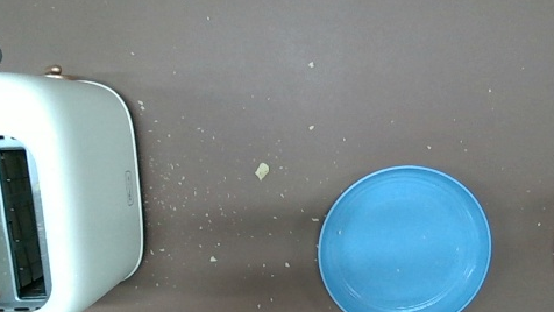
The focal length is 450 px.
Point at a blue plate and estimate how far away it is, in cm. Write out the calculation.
Location: (406, 234)
Edges: (319, 249), (490, 249)
Size in pixels = 490 − 319 = 171 px
Physical size ≈ 19.8 cm
Distance from the camera = focal length × physical size ÷ size in pixels = 450 × 19.8 ÷ 171 = 52.1 cm
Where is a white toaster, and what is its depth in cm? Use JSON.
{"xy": [49, 140], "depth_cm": 36.1}
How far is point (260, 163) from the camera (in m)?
0.52
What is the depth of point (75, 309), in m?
0.39
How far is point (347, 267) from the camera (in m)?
0.54
